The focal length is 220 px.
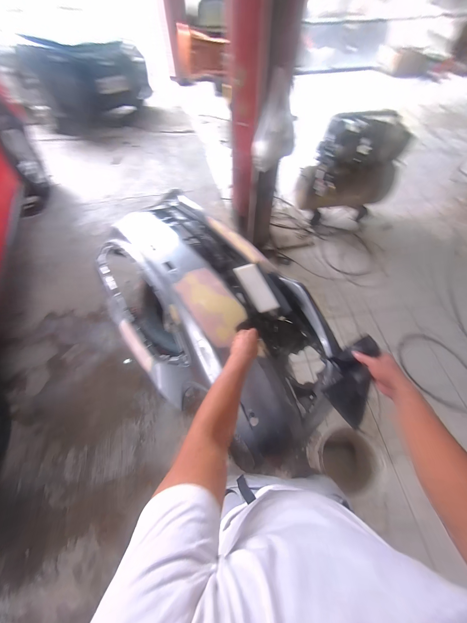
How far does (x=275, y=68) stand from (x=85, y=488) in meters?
2.48

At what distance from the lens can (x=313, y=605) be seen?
17.6 centimetres

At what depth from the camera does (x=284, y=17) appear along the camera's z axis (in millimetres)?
918

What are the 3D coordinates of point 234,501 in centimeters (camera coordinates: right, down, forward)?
(0.3, 47.5, 54.2)

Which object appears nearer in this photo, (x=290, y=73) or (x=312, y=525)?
(x=312, y=525)

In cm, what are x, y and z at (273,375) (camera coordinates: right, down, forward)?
(12.7, 20.3, 68.5)

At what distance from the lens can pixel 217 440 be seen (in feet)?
1.17

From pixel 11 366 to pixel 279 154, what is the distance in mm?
2377

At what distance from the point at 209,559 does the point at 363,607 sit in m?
0.13

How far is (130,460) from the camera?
53.42 inches

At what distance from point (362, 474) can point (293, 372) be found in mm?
671

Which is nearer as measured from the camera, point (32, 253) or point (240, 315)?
point (240, 315)

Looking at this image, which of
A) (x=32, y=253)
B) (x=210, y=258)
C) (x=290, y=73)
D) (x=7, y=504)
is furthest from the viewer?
(x=32, y=253)

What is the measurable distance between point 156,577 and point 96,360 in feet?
5.68

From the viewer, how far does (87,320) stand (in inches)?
77.20

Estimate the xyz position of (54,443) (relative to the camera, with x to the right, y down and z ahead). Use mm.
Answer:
(-1168, 863, 1418)

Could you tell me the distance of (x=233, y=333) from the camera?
69.0 centimetres

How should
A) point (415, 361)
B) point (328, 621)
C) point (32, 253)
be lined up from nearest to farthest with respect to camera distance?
point (328, 621) → point (415, 361) → point (32, 253)

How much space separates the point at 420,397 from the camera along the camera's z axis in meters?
0.45

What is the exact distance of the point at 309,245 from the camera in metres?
2.23

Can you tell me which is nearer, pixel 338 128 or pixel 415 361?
pixel 415 361

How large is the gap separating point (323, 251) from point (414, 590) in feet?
7.53

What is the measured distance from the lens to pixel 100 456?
1356mm
